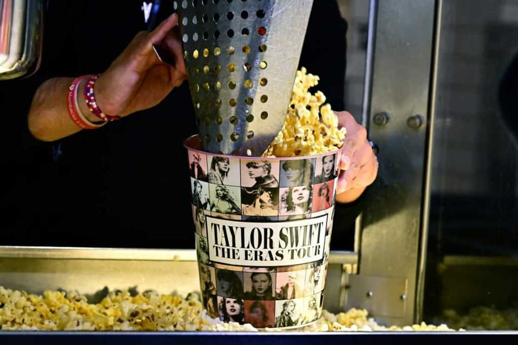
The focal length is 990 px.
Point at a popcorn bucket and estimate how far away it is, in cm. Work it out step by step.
Location: (262, 234)
Edge pixels: (255, 157), (272, 326)
Size in the image = √((272 - 255)² + (326 - 157)²) = 170 px
Real size ≈ 20.0 cm
Depth = focal length × real size / size in the image = 990 × 20.0 / 170 = 116.5 cm
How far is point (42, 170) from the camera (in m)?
1.689
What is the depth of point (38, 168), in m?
1.686
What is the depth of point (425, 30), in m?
1.697
